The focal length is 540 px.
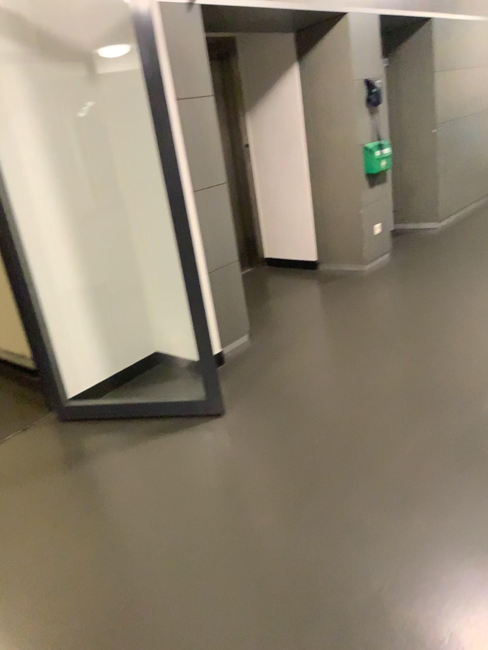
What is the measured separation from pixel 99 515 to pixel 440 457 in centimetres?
143

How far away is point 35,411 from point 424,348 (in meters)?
2.34

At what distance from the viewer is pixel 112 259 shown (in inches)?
130

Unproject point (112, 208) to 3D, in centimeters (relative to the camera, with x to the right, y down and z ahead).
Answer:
(-78, -65, 324)

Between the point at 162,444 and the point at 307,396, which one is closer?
the point at 162,444

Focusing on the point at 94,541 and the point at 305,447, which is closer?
the point at 94,541

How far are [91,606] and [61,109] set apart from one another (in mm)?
2408

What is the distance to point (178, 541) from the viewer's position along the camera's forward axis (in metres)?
2.04

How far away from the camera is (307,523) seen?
6.63 ft

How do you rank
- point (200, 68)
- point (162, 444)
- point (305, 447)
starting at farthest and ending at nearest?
point (200, 68), point (162, 444), point (305, 447)

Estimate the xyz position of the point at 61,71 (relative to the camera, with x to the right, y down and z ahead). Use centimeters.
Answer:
(-97, -132, 290)

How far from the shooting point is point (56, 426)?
9.90ft

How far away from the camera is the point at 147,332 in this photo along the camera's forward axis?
11.5 ft

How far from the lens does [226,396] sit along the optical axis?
3039 mm

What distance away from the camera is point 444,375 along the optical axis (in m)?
2.86

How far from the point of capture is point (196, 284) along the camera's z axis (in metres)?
2.76

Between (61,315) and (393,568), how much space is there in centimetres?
215

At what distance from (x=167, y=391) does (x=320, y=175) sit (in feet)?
8.64

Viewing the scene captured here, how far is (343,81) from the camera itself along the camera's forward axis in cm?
448

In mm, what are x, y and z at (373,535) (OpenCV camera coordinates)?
(460, 767, 1911)

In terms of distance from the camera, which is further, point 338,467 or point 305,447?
point 305,447

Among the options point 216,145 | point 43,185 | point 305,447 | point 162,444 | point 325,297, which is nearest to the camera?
point 305,447

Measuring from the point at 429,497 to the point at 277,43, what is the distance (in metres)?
4.06
